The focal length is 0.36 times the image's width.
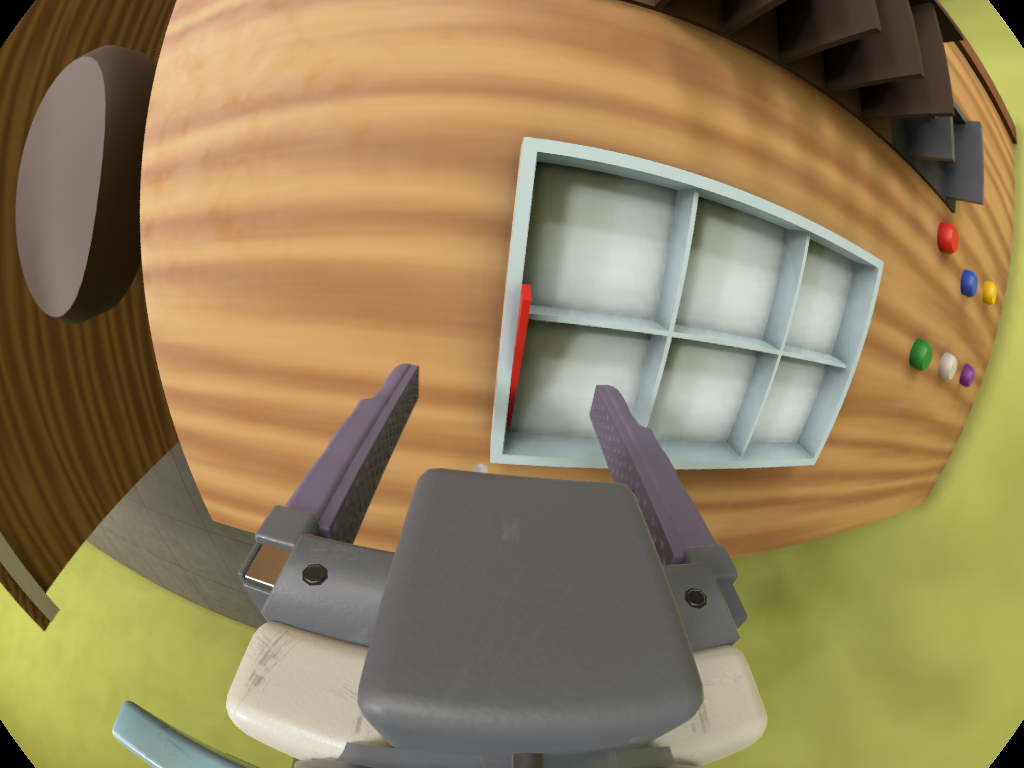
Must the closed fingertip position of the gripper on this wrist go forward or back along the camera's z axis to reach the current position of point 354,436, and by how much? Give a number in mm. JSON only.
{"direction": "back", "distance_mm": 64}

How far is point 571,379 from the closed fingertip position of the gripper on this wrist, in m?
0.078

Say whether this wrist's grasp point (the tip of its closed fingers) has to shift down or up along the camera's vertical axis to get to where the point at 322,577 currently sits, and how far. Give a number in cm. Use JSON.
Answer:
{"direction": "down", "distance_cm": 2.9}

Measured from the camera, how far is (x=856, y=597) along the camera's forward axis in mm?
497

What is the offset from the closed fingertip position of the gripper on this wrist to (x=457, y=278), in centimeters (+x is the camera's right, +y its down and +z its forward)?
(-3.0, -6.6, 4.2)

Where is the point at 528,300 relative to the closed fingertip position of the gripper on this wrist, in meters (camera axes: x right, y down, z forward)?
(0.010, -0.042, 0.000)

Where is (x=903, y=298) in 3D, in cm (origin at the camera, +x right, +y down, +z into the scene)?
(39.9, -8.7, 21.5)

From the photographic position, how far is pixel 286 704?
2.8 cm

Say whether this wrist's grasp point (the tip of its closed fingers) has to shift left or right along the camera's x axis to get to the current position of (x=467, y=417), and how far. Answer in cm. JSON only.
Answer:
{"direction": "left", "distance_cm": 2.8}

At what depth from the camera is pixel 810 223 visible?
0.541ft

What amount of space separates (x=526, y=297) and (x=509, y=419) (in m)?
0.084

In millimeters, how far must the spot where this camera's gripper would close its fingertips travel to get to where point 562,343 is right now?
71

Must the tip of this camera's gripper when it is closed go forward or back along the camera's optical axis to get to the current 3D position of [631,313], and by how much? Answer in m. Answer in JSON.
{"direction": "forward", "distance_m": 0.049}

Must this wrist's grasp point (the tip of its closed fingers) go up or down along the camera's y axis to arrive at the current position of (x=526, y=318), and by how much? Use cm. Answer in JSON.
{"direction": "up", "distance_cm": 3.5}

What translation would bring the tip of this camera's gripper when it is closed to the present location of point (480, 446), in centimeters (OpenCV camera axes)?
(-2.0, 4.1, 9.1)

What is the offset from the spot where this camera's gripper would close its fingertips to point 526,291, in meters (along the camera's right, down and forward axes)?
(0.010, -0.048, 0.006)

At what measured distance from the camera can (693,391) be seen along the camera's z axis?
0.794ft

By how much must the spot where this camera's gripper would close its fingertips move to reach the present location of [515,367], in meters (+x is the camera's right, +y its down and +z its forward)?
(0.004, -0.012, 0.028)

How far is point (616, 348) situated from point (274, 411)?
0.253 m
